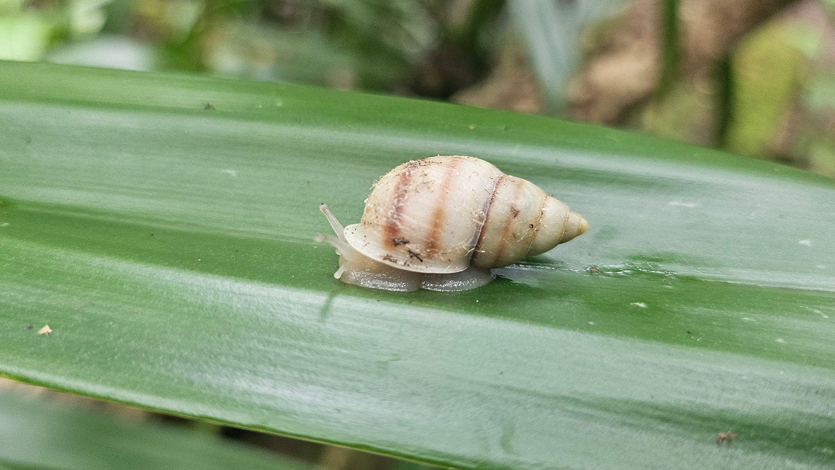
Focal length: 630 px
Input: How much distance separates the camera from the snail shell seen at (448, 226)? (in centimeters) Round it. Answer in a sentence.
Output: The distance between the lens and the snail shell seen at (448, 226) is 6 centimeters.
